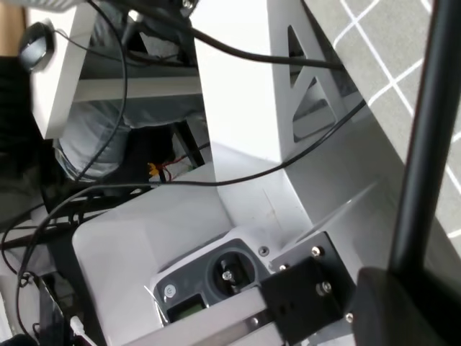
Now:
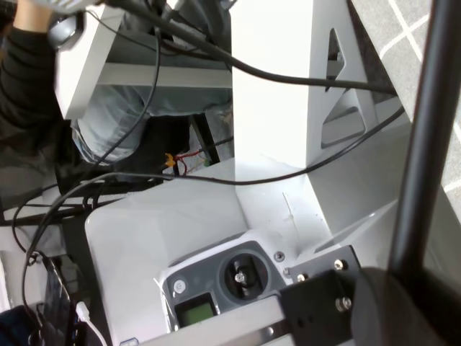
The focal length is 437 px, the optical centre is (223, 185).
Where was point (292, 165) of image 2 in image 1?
[268, 161]
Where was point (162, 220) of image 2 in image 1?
[148, 228]
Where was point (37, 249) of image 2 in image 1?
[28, 270]
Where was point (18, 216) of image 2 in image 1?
[6, 240]
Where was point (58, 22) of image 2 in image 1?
[28, 45]
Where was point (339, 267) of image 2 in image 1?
[316, 253]
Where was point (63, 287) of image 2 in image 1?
[56, 303]
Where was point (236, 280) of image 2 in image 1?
[224, 278]
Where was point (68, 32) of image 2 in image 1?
[39, 53]
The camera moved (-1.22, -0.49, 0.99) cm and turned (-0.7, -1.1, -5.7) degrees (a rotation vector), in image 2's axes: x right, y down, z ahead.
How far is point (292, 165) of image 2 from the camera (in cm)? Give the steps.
Match in image 1: (268, 161)
Lens distortion: small
Corrected for the turn = (268, 161) rotated by (0.7, 1.1, 5.7) degrees = (279, 161)
Disparity in x = 279 - 292 = -13 px
Pixels from centre = 279 - 223 = 56 px
Depth = (focal length * move right - pixels from centre * move ahead) / disparity = (437 * (-1.22) - 56 * 0.99) / (-13) = (-533.14 - 55.44) / (-13) = -588.58 / (-13) = 45.3 cm
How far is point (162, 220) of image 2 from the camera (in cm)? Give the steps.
Match in image 1: (148, 228)
Lens distortion: small
Corrected for the turn = (148, 228) rotated by (0.7, 1.1, 5.7) degrees = (153, 215)
Disparity in x = 153 - 162 = -9 px, too small to triangulate
Estimated depth ~ 53.3 cm
